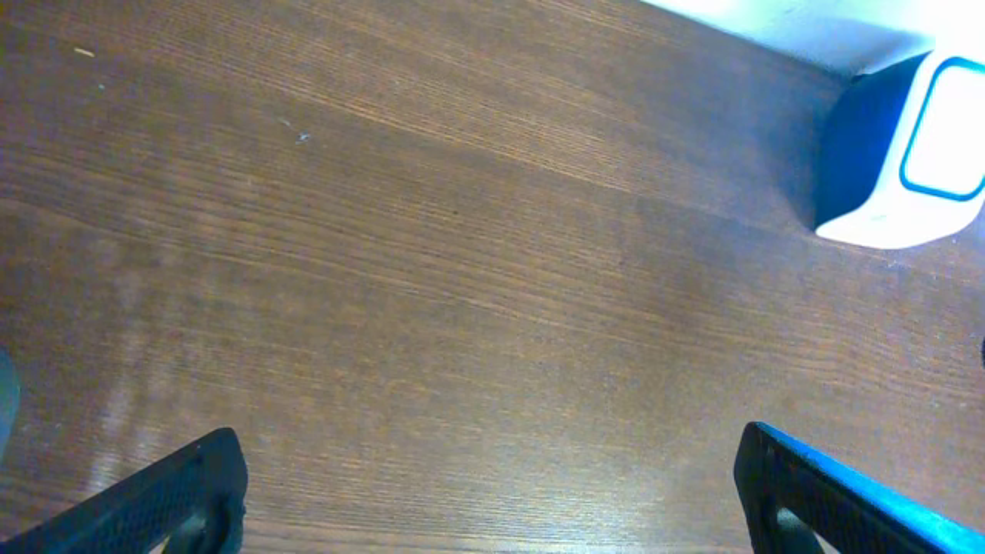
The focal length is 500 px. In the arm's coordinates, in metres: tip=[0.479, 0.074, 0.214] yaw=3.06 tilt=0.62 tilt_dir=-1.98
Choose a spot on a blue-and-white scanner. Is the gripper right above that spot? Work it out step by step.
Blue-and-white scanner: at (902, 146)
Going straight down, the gripper lands at: (412, 374)
Offset right in the picture: about 0.311 m
Offset up in the picture: about 0.150 m
Picture right, in the arm's axes = (cos(yaw), sin(yaw)) = (cos(3.06), sin(3.06)) = (-0.997, 0.082)
Picture up, in the arm's axes = (-sin(yaw), cos(yaw)) = (-0.082, -0.997)
Move = offset right * picture right + offset up * picture up = 0.311 * (-0.997, 0.082) + 0.150 * (-0.082, -0.997) = (-0.322, -0.124) m
Target = tip + move = (0.479, 0.074) + (-0.322, -0.124) = (0.157, -0.050) m
Distance to move = sqrt((-0.322)^2 + (-0.124)^2) = 0.345 m
Lined up (within 0.02 m)? 0.345 >= 0.02, so no
